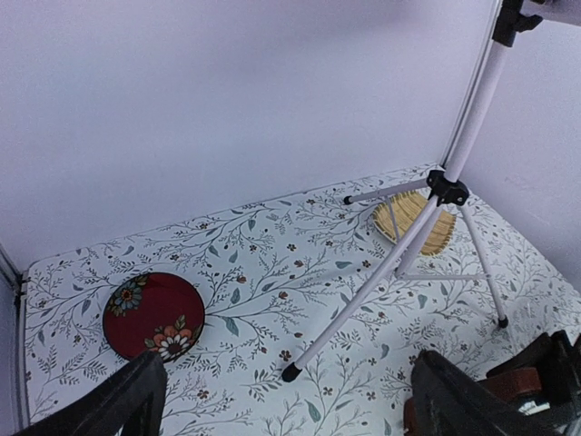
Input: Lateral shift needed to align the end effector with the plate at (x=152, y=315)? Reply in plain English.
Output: The left-right offset of the plate with respect to the end effector is 20 centimeters to the left.
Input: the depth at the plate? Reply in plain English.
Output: The picture puts the plate at a depth of 42 centimeters.
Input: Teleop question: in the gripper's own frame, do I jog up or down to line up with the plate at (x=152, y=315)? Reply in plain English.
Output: For pointing at the plate at (x=152, y=315), the required vertical shift in the gripper's frame is down.
